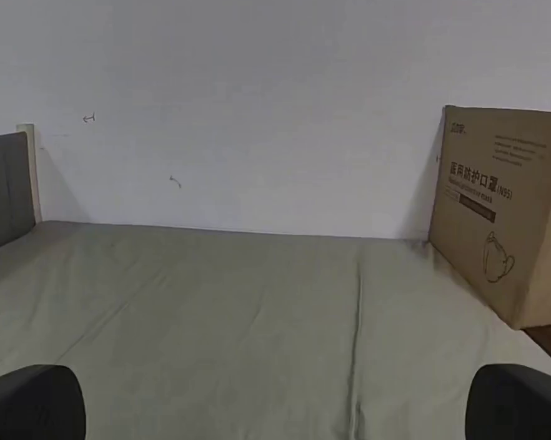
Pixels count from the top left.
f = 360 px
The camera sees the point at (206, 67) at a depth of 42.1 inches.
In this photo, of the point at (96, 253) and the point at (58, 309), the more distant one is the point at (96, 253).
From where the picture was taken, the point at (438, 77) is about 41.8 inches away.
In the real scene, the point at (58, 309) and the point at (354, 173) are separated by 38.0 inches, point to point.
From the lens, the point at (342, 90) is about 42.9 inches away.
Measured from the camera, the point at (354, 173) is 46.2 inches away.
